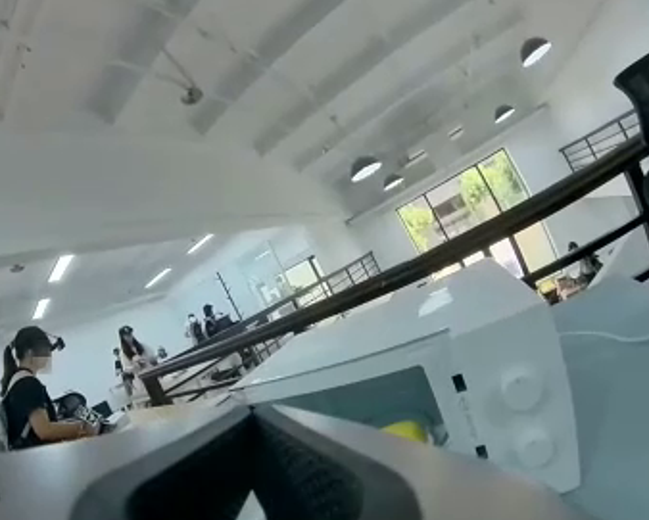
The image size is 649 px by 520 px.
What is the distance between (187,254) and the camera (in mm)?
5634

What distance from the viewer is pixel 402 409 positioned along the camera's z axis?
0.543 metres

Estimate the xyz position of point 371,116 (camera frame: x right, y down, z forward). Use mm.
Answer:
(931, -2620, 5144)

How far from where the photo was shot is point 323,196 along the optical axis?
650.2 centimetres

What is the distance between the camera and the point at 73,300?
4144mm

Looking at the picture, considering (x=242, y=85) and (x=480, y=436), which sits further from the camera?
(x=242, y=85)

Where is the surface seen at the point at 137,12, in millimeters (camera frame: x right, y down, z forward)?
(-1465, -2183, 1711)

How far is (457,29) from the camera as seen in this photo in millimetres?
3866

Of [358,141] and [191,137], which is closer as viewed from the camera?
[191,137]

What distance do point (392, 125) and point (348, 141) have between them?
99.9cm

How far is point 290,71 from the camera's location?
11.897ft

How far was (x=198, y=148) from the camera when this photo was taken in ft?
13.002

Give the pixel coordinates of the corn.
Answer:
(409, 434)

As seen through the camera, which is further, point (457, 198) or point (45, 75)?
point (457, 198)

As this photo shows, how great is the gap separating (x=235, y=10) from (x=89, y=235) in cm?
289.2

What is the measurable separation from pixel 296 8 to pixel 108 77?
2214 mm

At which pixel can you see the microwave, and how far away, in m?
(486, 355), 0.274 m

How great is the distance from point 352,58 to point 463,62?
2.151m

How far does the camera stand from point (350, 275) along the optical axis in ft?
20.498
